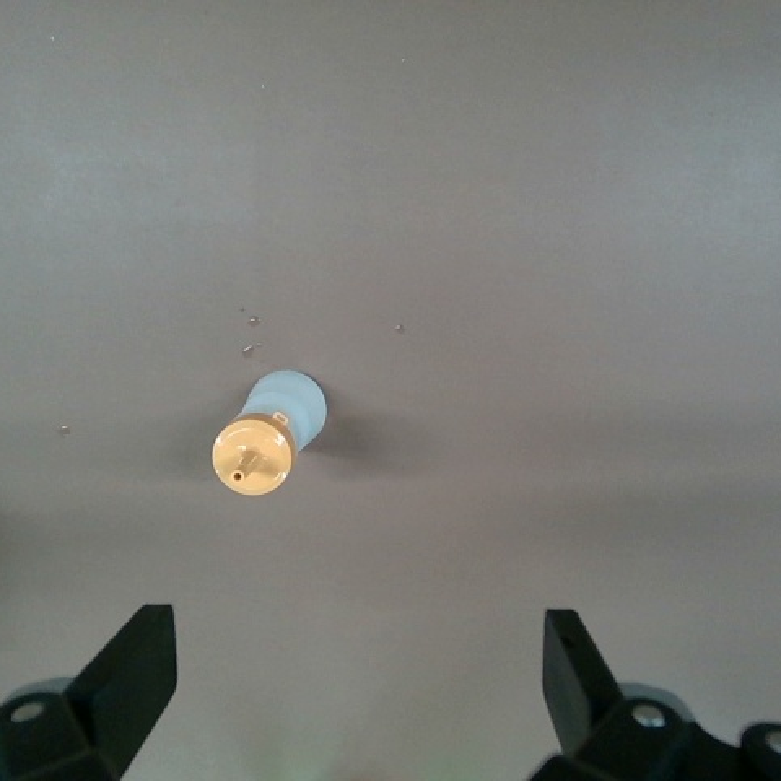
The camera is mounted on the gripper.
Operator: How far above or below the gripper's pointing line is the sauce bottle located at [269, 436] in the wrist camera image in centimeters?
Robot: 0.4 up
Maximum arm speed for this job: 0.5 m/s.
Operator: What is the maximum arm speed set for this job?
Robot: The maximum arm speed is 0.5 m/s.
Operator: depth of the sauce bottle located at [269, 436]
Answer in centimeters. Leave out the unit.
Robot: 40.4
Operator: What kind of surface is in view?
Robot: It is a plain, smooth grey surface with a few small droplets or specks on it.
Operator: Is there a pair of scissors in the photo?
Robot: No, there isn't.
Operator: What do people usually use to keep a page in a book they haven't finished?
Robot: A bookmark.
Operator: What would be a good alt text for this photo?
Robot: A light blue bottle with a yellow-orange cap stands on a grey surface in front of two black gripper fingers.
